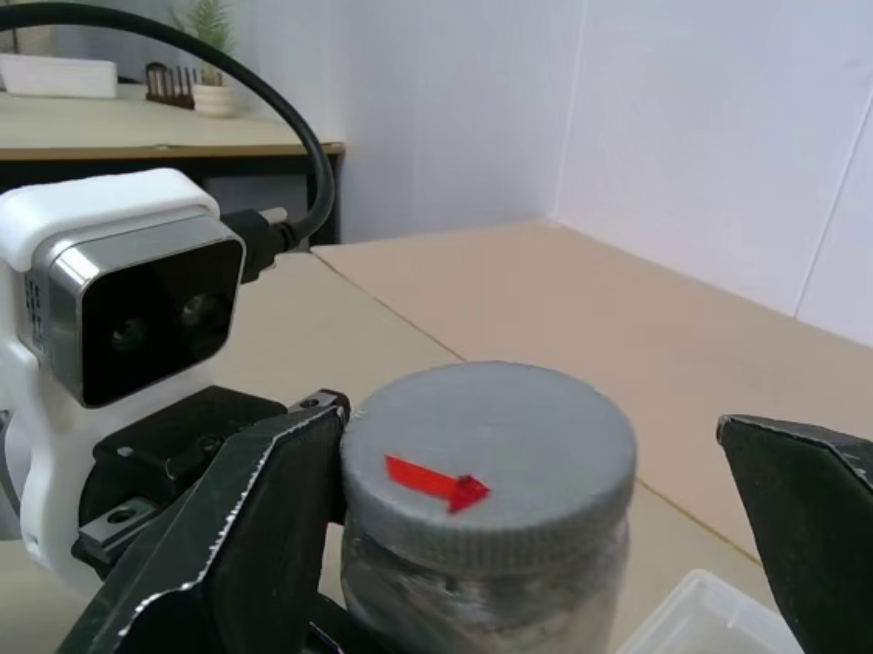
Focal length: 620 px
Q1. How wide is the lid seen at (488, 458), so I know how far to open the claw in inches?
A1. 1.8 in

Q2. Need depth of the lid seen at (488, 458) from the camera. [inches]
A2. 3.8 in

